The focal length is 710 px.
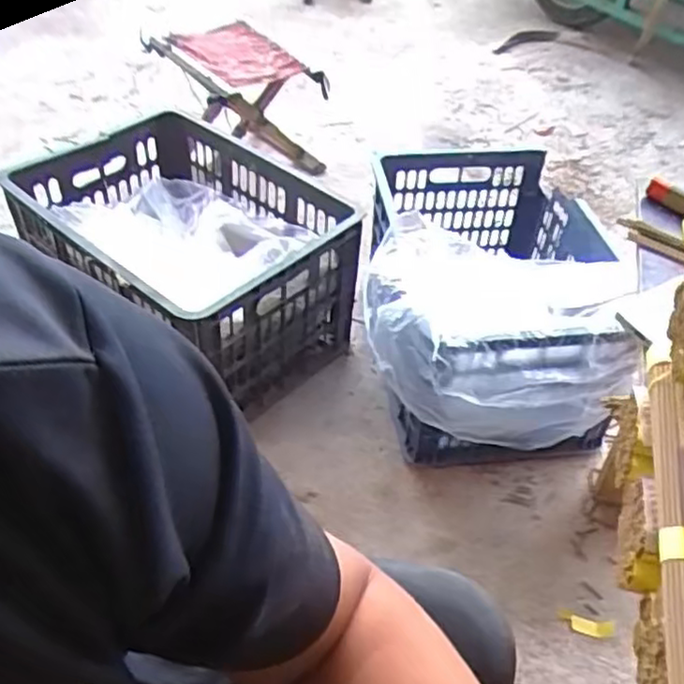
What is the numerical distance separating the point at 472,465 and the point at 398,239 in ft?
1.188

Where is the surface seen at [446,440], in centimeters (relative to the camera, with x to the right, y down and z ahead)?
(15.7, 14.8, 106.7)

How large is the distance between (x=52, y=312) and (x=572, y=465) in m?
1.000

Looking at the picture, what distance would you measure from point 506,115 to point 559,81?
0.934ft

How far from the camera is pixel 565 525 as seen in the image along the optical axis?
40.47 inches

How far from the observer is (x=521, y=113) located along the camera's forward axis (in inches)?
74.86

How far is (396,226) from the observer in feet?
3.430

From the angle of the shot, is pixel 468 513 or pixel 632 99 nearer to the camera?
pixel 468 513

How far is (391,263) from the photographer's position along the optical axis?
1038 mm

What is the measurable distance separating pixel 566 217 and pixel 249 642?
0.988m

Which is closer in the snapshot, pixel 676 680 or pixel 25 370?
pixel 25 370

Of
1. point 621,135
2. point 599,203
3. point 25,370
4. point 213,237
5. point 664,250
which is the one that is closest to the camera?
point 25,370

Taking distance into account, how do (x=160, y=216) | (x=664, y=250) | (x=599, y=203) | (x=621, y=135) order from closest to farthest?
(x=664, y=250), (x=160, y=216), (x=599, y=203), (x=621, y=135)

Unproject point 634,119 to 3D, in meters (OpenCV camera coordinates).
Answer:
(0.775, -0.589, 1.881)

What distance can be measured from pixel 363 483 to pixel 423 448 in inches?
4.12

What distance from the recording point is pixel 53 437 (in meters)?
0.212

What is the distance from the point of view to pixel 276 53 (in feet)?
5.255

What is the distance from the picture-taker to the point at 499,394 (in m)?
0.943

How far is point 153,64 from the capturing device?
6.593 ft

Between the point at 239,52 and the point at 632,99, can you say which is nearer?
the point at 239,52

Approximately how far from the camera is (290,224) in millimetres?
1204

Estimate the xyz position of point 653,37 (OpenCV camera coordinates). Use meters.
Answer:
(0.894, -0.873, 2.040)

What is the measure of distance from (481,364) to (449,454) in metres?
0.213
